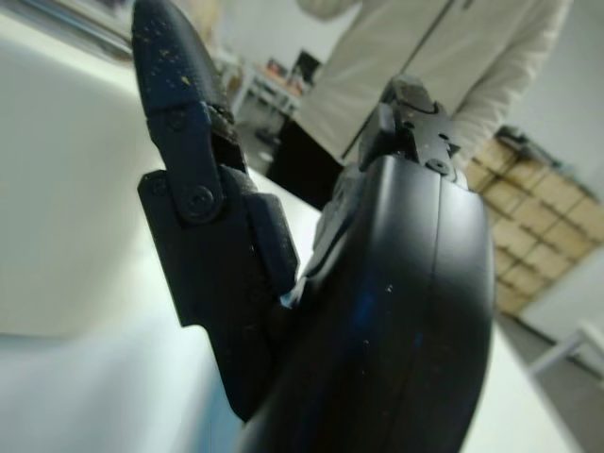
**What's the depth of the surface at (414, 51) in this frame?**
approximately 21.4 in

**Report the depth value at the surface at (135, 292).**
approximately 8.7 in

**Please report the distance between the lens and the surface at (398, 22).**
approximately 21.2 in

**what depth is the pale jacket near (416, 57) at**
approximately 21.5 in

**how much further back is the surface at (461, 74) compared to the surface at (435, 399)**
approximately 19.1 in

**Where along the depth axis is the surface at (276, 358), counting from the camera?**
approximately 2.8 in

